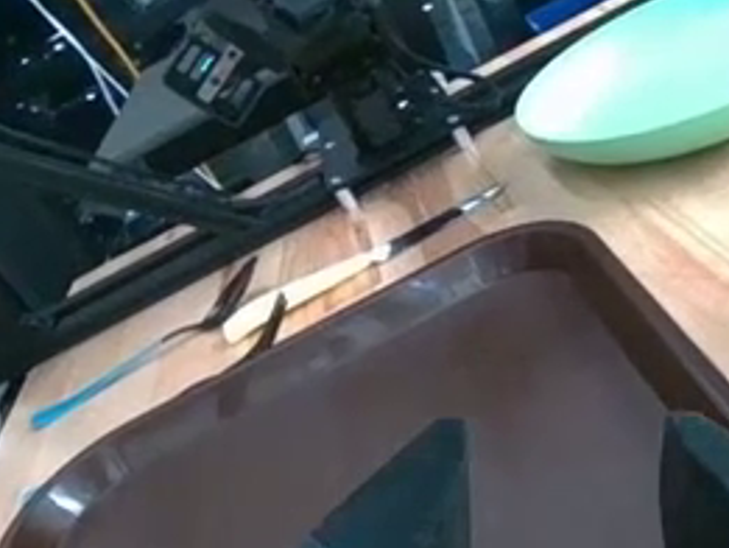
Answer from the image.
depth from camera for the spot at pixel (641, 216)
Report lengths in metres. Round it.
0.50 m
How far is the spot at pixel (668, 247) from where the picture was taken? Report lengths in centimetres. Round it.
46 cm
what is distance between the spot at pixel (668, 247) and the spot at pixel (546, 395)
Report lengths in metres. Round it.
0.12 m
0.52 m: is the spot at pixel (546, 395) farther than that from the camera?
no
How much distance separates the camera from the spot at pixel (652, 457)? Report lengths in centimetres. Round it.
34 cm
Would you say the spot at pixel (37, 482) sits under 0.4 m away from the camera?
no
